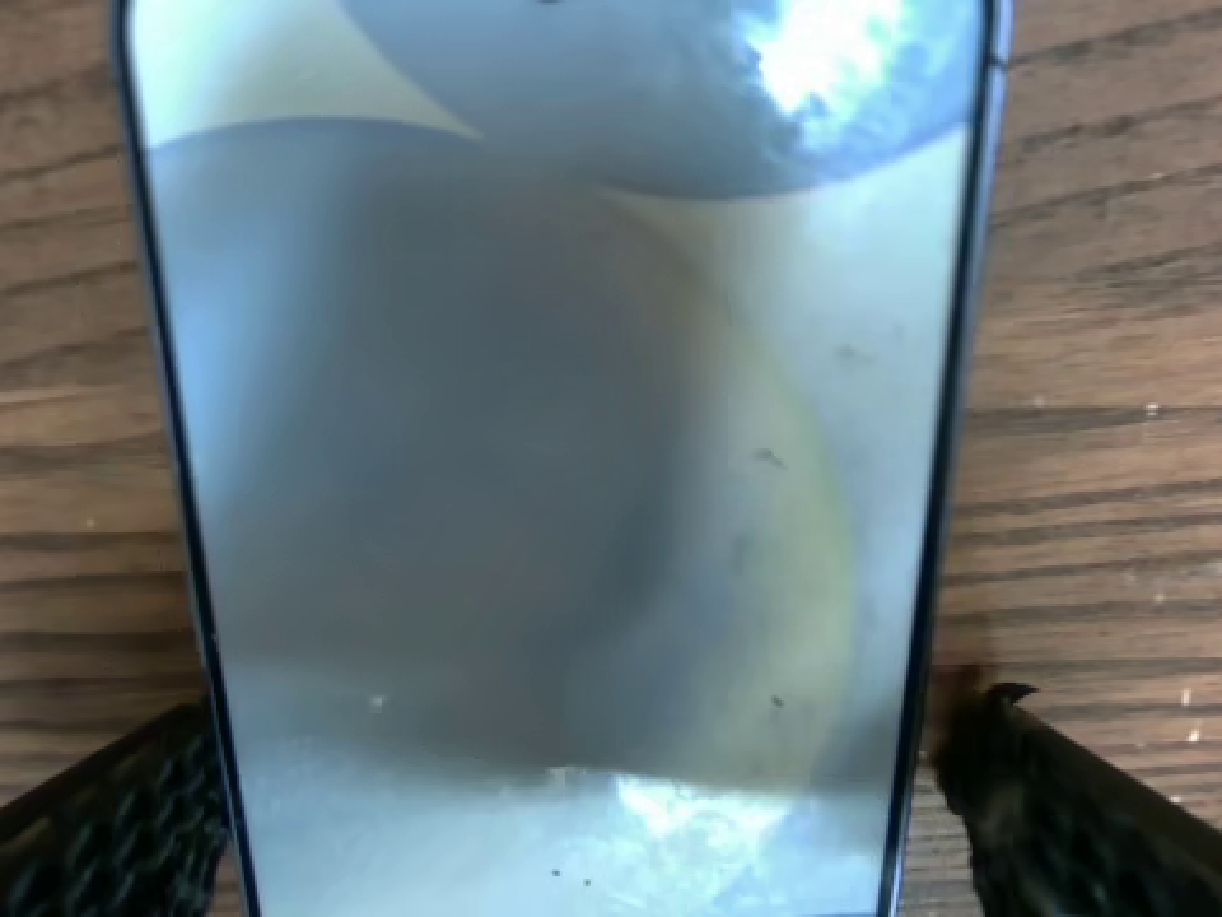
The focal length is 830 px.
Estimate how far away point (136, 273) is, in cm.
8.5
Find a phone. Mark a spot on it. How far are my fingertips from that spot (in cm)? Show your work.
Where the fingertips would meet: pixel (559, 753), depth ≈ 9.5 cm
Phone: pixel (561, 238), depth ≈ 7.3 cm
Forward = object depth - fingertip depth = 7.3 - 9.5 = -2.2 cm
Right of the fingertips ≈ 0.0 cm
Down from the fingertips ≈ -5.3 cm
Distance = √(forward² + right² + down²) = √((-2.2)² + 0.0² + (-5.3)²) = 5.7 cm
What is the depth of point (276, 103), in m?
0.071
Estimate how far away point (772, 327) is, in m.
0.074
